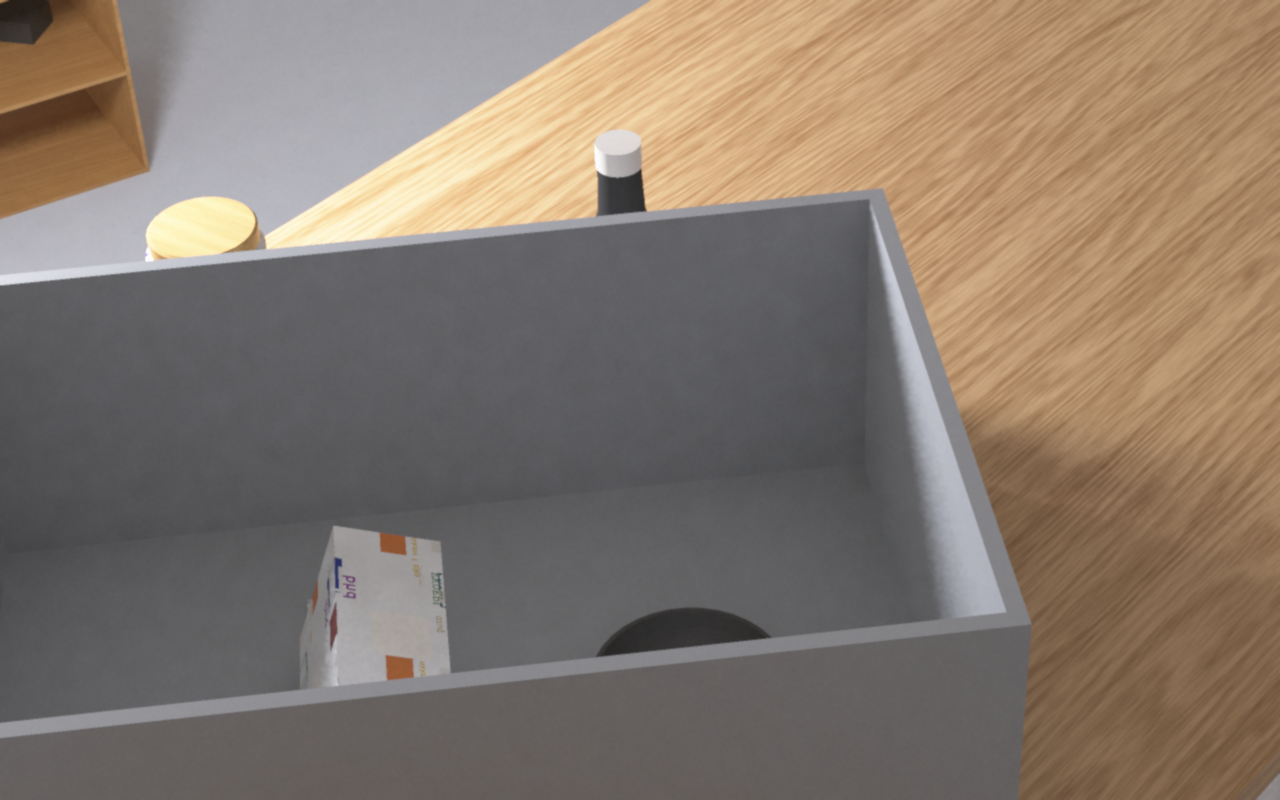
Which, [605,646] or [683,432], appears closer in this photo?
[605,646]

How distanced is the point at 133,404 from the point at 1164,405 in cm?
70.5

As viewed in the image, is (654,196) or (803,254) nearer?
(803,254)

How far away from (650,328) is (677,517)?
138 mm

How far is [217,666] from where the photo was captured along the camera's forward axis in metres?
1.584

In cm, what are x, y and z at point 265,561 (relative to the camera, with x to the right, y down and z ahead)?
(-24.7, 10.7, 166.0)

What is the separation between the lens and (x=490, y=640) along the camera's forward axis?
5.225ft

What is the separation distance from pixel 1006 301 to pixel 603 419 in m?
0.361

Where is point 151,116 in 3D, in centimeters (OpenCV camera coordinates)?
(-67.6, -39.2, 347.9)

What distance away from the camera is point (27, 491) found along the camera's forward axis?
5.398ft

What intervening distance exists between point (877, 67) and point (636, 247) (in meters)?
0.602

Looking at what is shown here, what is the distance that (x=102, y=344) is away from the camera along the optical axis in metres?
1.579

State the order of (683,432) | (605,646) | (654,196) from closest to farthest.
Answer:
1. (605,646)
2. (683,432)
3. (654,196)

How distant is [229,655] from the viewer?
1.592 metres

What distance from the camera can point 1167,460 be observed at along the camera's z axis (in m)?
1.706

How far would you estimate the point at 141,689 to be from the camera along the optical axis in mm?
1571

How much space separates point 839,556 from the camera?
1640 mm

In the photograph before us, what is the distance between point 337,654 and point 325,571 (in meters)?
0.098

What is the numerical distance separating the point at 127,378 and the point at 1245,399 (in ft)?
2.508

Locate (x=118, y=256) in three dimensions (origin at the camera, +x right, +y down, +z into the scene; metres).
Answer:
(-0.668, -0.184, 3.218)

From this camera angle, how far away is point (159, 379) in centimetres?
160.1

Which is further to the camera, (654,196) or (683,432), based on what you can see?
(654,196)

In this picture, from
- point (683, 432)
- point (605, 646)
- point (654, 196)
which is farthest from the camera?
point (654, 196)
